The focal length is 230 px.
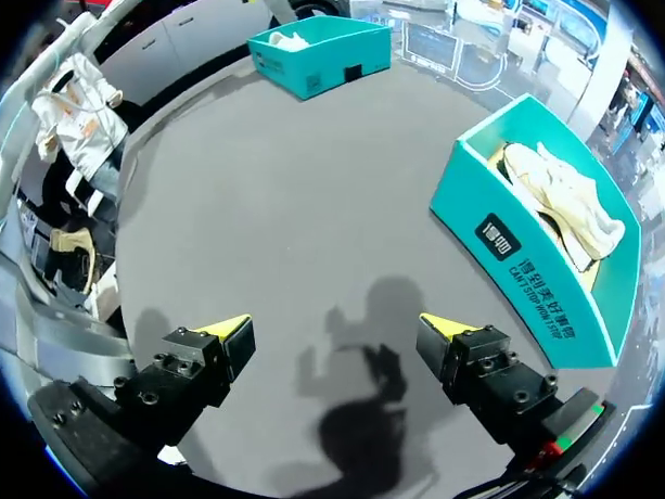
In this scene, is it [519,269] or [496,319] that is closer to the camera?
[519,269]

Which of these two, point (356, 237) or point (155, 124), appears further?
point (155, 124)

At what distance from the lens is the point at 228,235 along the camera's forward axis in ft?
1.177

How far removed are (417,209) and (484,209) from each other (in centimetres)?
12.2

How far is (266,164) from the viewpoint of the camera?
0.405 metres

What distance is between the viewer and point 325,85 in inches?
18.28

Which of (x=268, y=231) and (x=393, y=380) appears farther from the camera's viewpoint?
(x=268, y=231)

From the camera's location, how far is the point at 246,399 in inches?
10.29

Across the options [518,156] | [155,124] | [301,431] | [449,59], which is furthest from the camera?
[155,124]

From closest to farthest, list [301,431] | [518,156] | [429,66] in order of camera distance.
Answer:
[301,431] → [518,156] → [429,66]

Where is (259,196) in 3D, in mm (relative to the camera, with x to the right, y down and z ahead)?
(-126, -90, 379)

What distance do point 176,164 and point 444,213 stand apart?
606mm

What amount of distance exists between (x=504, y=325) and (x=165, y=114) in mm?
1187

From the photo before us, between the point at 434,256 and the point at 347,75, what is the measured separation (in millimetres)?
495

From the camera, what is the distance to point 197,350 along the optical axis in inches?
2.61

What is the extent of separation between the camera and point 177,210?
400 millimetres

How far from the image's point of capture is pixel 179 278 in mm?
343

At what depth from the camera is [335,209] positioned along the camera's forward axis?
34.9cm

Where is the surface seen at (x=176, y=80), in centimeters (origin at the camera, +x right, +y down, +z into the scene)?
(-165.3, -172.2, 148.2)

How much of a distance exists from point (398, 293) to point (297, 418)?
221mm

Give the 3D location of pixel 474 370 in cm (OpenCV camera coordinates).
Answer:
(4.9, 4.3, 6.1)

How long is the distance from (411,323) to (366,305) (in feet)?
0.215

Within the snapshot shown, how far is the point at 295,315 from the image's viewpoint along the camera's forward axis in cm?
30.0
